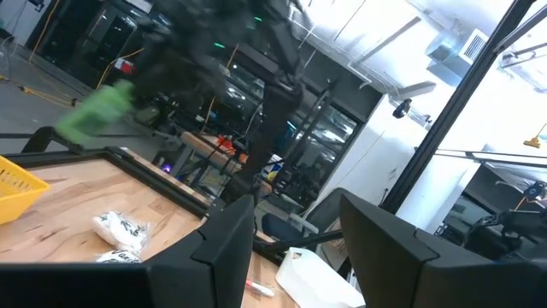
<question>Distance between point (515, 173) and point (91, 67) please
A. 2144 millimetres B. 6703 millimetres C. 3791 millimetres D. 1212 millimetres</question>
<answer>B. 6703 millimetres</answer>
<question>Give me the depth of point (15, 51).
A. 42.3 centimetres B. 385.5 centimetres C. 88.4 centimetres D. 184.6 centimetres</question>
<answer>B. 385.5 centimetres</answer>
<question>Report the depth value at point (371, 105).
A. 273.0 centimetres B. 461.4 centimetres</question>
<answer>B. 461.4 centimetres</answer>
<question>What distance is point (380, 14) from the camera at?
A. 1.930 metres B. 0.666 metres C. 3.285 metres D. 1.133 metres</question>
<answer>C. 3.285 metres</answer>
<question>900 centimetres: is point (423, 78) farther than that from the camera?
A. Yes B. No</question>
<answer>B. No</answer>
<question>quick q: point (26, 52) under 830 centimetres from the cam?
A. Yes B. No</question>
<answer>A. Yes</answer>
